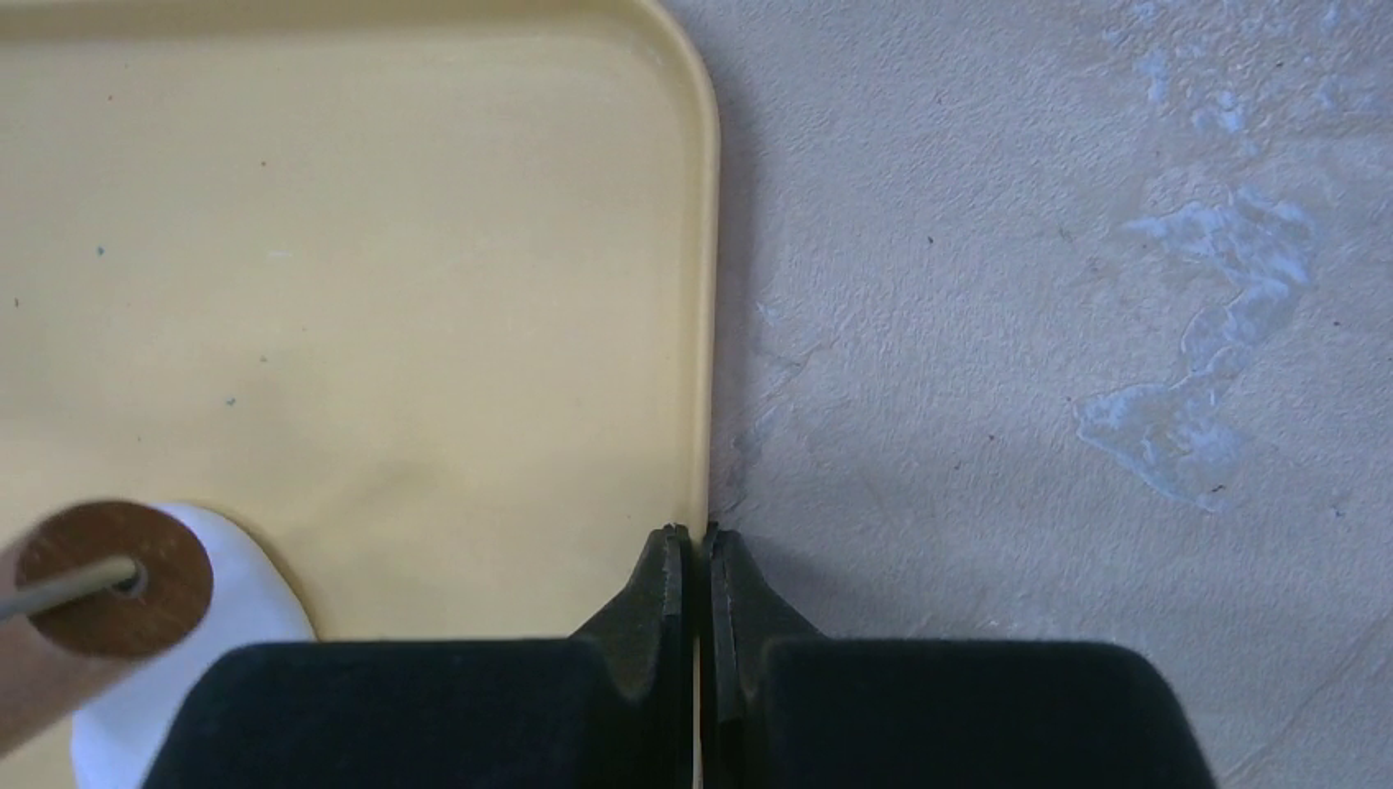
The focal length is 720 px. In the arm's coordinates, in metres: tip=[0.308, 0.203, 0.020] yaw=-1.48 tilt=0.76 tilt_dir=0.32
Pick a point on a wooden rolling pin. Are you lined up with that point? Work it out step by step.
Wooden rolling pin: at (114, 558)
Where the gripper would land if it went straight down: (706, 524)
Error right in the image ≈ -0.093 m
Error up in the image ≈ 0.002 m
Image right, in the arm's axes = (cos(yaw), sin(yaw)) = (cos(-1.48), sin(-1.48)) = (0.091, -0.996)
Image up, in the arm's axes = (-sin(yaw), cos(yaw)) = (0.996, 0.091)
Move = error right · image right + error up · image up = -0.093 · (0.091, -0.996) + 0.002 · (0.996, 0.091) = (-0.006, 0.093) m
Target = tip + move = (0.308, 0.203) + (-0.006, 0.093) = (0.302, 0.296) m
Distance to move = √((-0.006)² + 0.093²) = 0.093 m
Lined up (within 0.02 m)? 0.093 ≥ 0.02, so no
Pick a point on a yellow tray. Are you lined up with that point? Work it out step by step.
Yellow tray: at (360, 212)
Where the gripper would land if it went straight down: (706, 524)
Error right in the image ≈ -0.079 m
Error up in the image ≈ 0.068 m
Image right, in the arm's axes = (cos(yaw), sin(yaw)) = (cos(-1.48), sin(-1.48)) = (0.091, -0.996)
Image up, in the arm's axes = (-sin(yaw), cos(yaw)) = (0.996, 0.091)
Move = error right · image right + error up · image up = -0.079 · (0.091, -0.996) + 0.068 · (0.996, 0.091) = (0.061, 0.085) m
Target = tip + move = (0.308, 0.203) + (0.061, 0.085) = (0.369, 0.288) m
Distance to move = √(0.061² + 0.085²) = 0.105 m
Lined up (within 0.02 m)? 0.105 ≥ 0.02, so no
